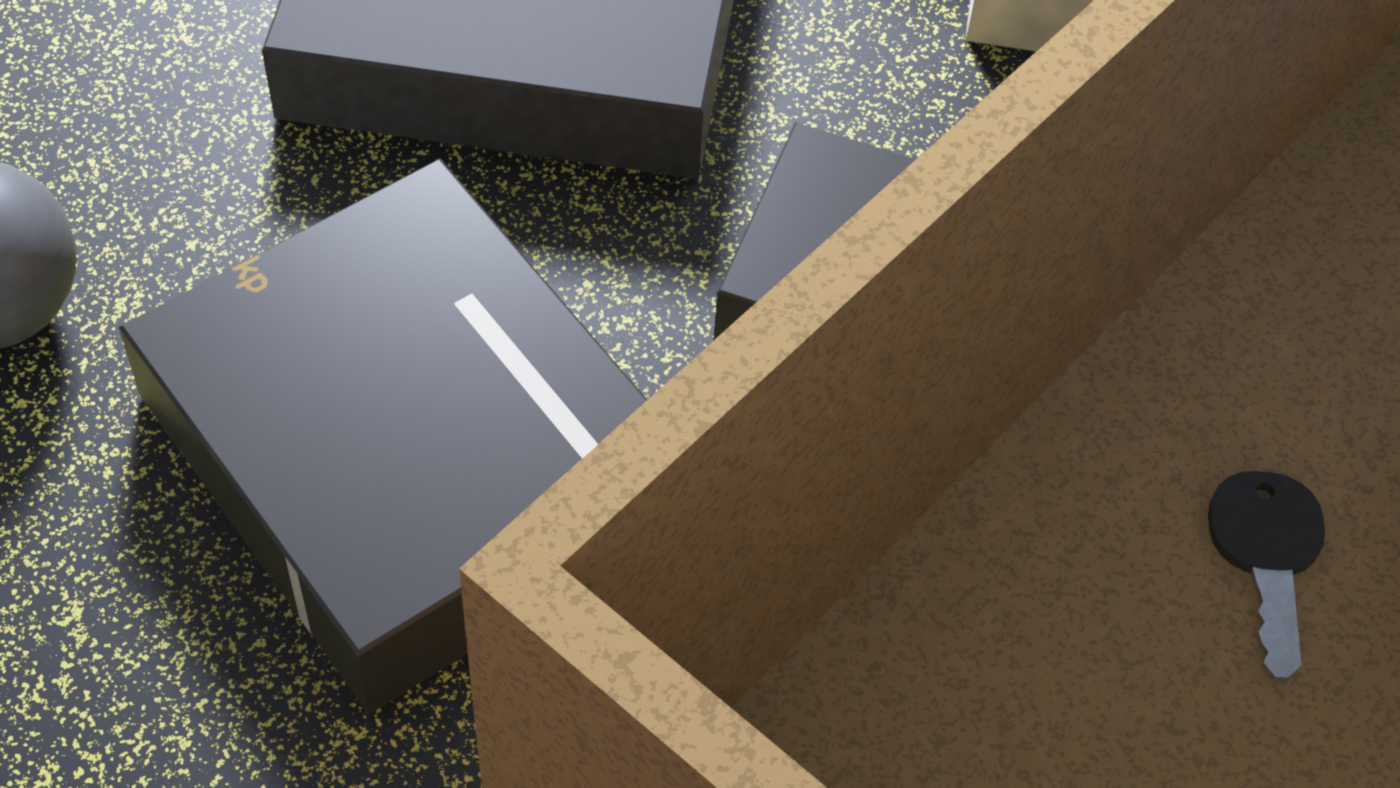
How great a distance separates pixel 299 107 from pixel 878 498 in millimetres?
173

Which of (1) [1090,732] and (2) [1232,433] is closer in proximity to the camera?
(1) [1090,732]

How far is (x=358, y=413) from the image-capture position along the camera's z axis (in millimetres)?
429

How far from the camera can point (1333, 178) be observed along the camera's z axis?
50.4 centimetres

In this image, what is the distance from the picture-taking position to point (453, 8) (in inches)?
19.39

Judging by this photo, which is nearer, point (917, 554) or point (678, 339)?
point (917, 554)

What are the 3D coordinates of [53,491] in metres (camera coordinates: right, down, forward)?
(-0.132, 0.020, 0.447)

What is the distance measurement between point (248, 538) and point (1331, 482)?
0.224 meters

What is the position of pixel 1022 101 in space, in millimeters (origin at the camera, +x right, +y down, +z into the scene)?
(53, -48, 357)

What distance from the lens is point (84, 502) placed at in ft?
1.463

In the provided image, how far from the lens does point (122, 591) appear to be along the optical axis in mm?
435

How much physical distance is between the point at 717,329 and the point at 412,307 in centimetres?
6.2

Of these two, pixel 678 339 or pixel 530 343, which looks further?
pixel 678 339

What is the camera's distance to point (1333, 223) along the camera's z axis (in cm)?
49.6

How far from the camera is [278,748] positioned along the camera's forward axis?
418 millimetres

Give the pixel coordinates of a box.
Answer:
[379, 413]

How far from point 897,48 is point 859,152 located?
0.256 ft

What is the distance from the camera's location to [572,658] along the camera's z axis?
29.8cm
